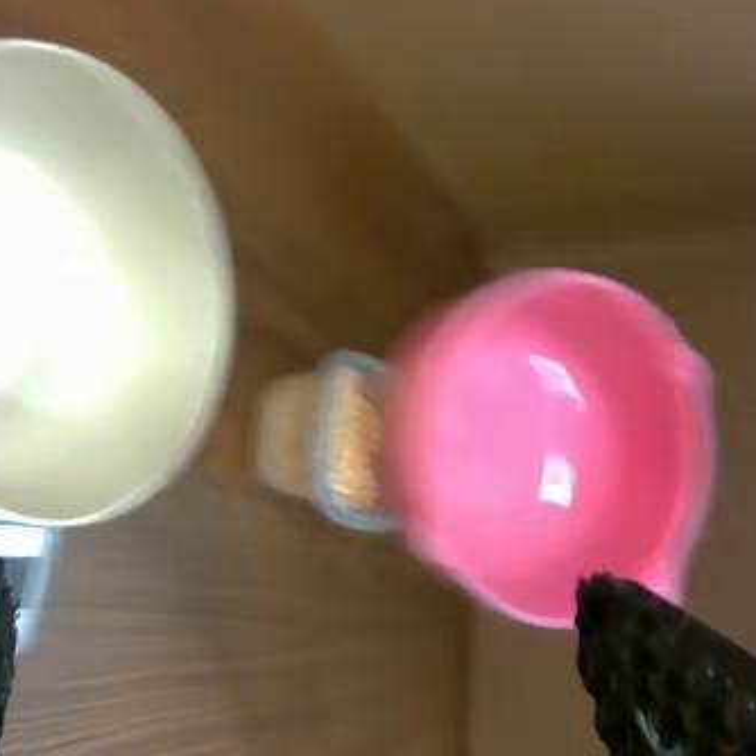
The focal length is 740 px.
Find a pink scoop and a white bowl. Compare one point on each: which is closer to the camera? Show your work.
Pink scoop: at (546, 431), depth ≈ 16.3 cm
White bowl: at (23, 268), depth ≈ 31.0 cm
Depths: 16.3 < 31.0
Answer: pink scoop
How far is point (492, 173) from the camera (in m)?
0.834
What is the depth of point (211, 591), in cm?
47.3
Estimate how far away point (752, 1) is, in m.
0.544
